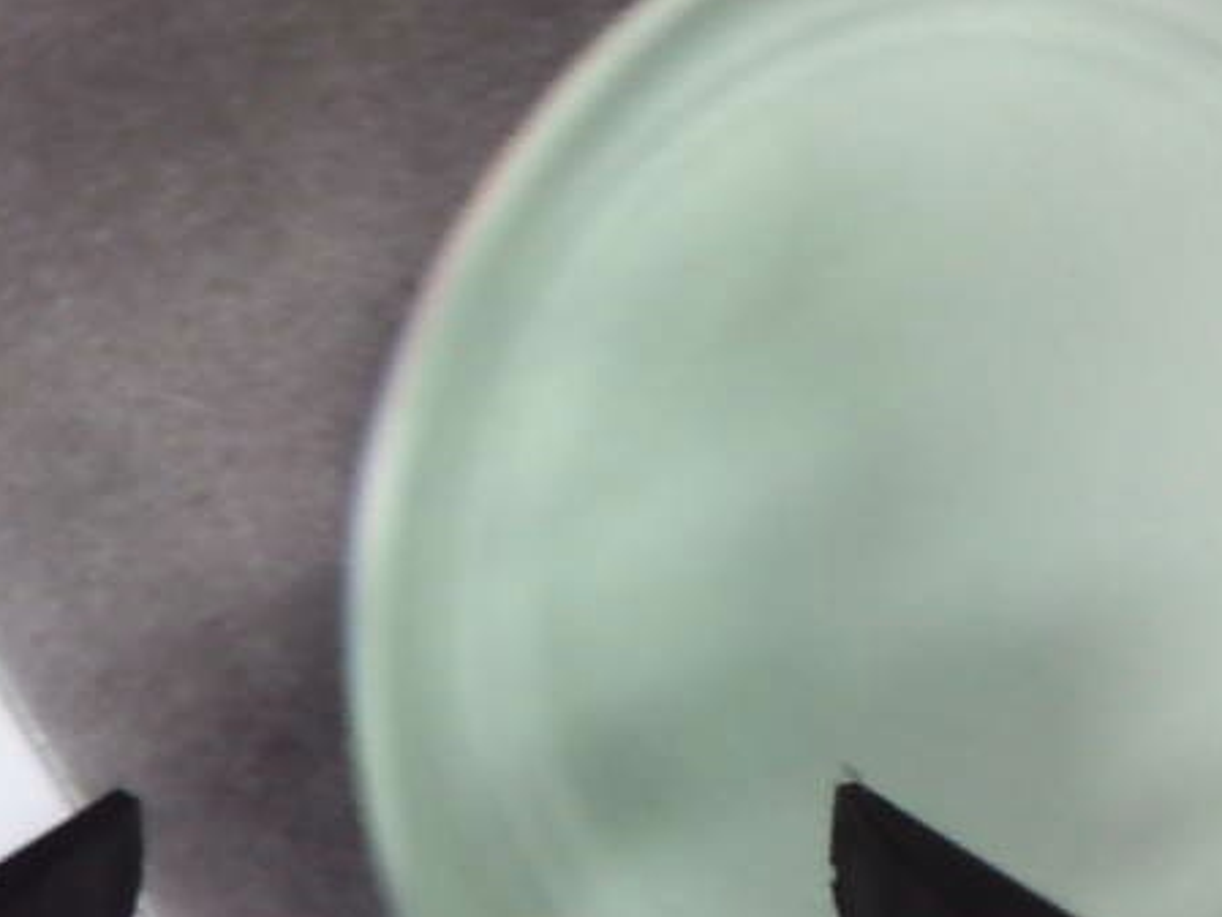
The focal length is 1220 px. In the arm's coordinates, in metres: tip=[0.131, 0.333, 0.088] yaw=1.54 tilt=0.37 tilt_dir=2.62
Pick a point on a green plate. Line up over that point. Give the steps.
Green plate: at (861, 404)
Spot straight below the gripper: (435, 738)
Offset right in the picture ≈ 0.067 m
Offset up in the picture ≈ 0.048 m
Picture right, in the arm's axes = (cos(yaw), sin(yaw)) = (cos(1.54), sin(1.54)) = (0.031, 1.000)
Picture up, in the arm's axes = (-sin(yaw), cos(yaw)) = (-1.000, 0.031)
Move = offset right × picture right + offset up × picture up = 0.067 × (0.031, 1.000) + 0.048 × (-1.000, 0.031) = (-0.046, 0.068) m
Goal = tip + move = (0.131, 0.333) + (-0.046, 0.068) = (0.085, 0.401) m
Distance to move = √((-0.046)² + 0.068²) = 0.082 m
Lined up to begin with (within 0.02 m)? 0.082 ≥ 0.02, so no
